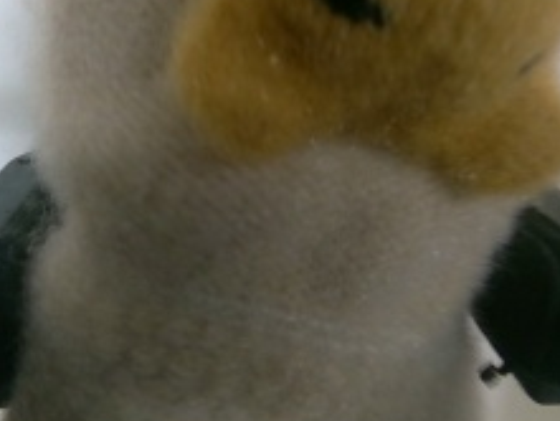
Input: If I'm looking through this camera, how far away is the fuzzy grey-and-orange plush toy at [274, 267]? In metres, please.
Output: 0.064 metres.
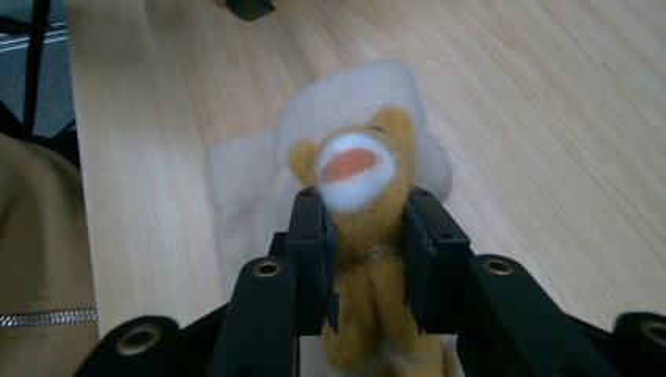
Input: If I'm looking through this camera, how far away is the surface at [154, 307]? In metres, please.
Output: 0.200 metres.
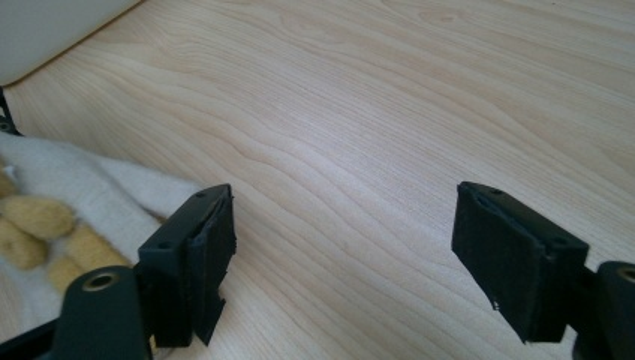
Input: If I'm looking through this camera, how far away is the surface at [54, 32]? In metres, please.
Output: 0.326 metres.
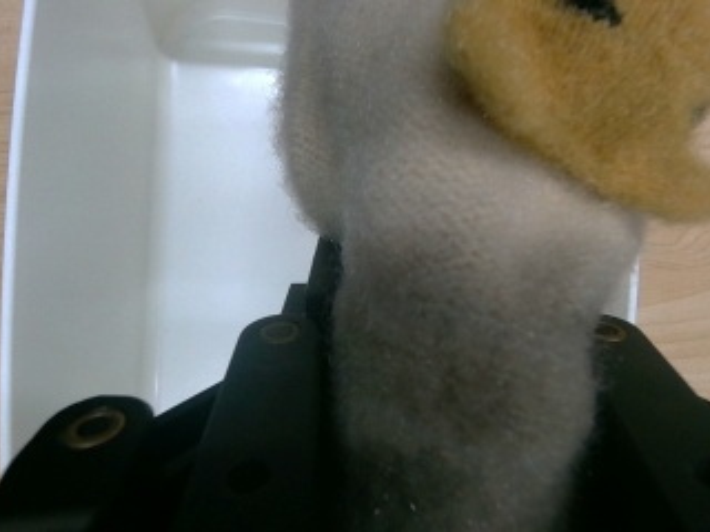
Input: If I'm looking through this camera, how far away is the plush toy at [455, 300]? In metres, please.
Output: 0.059 metres.
